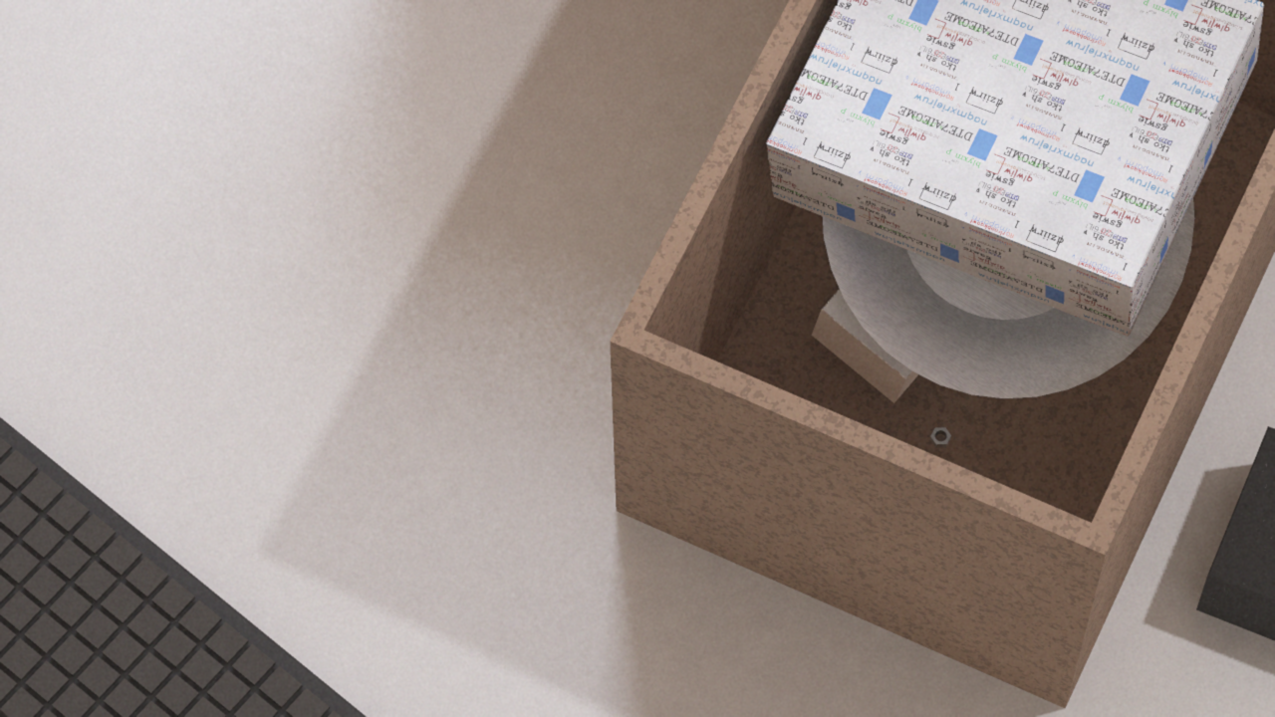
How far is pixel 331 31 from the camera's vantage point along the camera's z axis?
2316 mm

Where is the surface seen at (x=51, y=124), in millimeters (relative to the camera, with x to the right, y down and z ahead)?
(-326, -130, 2293)

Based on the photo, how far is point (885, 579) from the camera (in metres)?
2.104

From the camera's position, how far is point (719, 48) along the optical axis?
2.309 meters

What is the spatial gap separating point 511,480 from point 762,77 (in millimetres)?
286

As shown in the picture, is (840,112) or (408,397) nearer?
(840,112)

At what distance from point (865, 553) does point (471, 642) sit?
224 millimetres

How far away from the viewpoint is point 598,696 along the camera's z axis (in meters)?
2.153

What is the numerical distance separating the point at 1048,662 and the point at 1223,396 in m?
0.208

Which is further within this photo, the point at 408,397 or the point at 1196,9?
the point at 408,397

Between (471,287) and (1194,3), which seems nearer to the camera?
(1194,3)

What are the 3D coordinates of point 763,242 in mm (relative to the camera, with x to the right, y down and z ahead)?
(68, -62, 2213)

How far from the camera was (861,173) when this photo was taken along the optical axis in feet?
6.674

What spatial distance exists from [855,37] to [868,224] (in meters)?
0.095

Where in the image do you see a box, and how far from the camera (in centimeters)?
(1019, 134), 203.5 centimeters

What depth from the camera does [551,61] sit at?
2.307 meters

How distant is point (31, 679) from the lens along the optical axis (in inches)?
84.30

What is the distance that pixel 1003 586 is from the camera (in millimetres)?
2039
